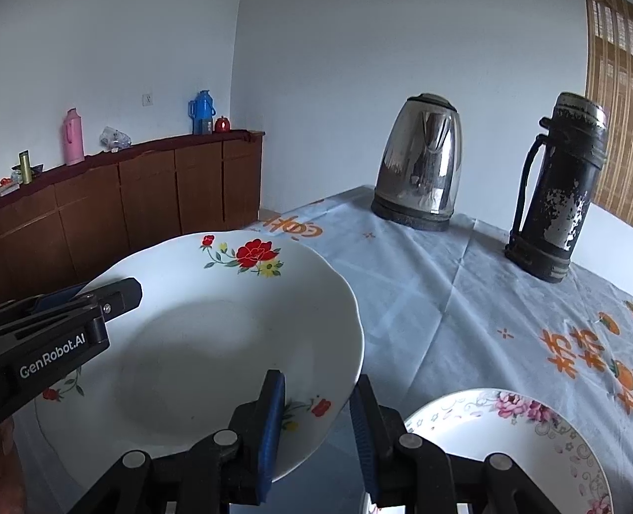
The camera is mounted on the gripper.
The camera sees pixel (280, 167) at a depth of 234.6 cm.
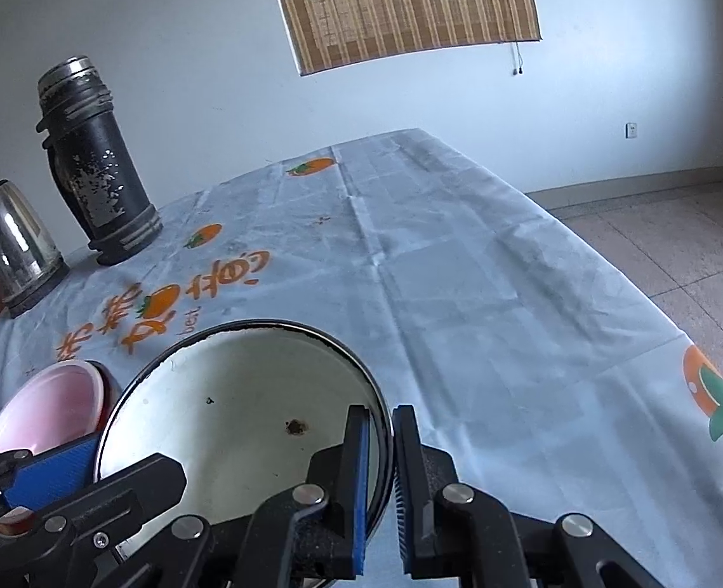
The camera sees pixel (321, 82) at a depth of 155.6 cm.
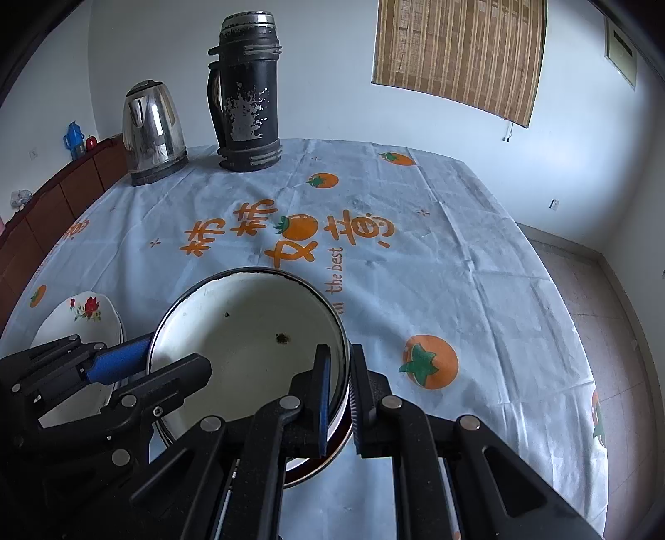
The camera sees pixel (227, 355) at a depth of 15.4 cm.
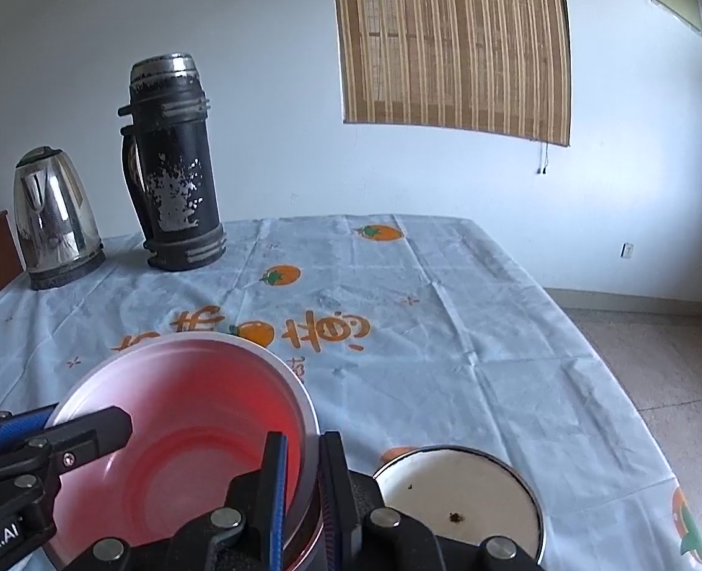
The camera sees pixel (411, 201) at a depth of 183.3 cm.
